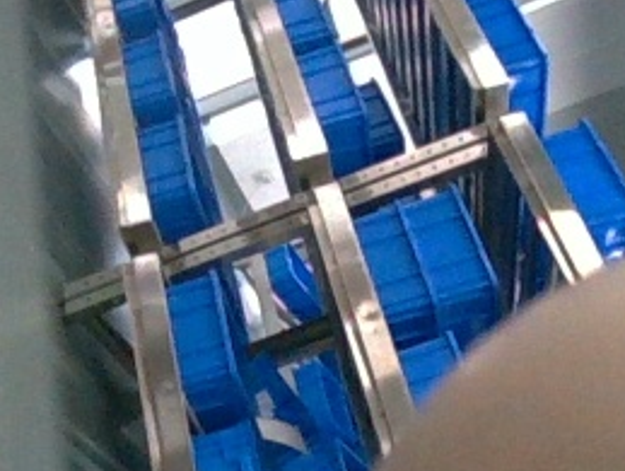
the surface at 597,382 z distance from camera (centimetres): 7.1
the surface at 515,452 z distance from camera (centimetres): 7.1
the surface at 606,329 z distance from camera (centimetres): 7.4
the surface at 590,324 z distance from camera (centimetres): 7.5
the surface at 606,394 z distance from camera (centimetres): 7.0
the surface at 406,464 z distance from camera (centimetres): 8.0
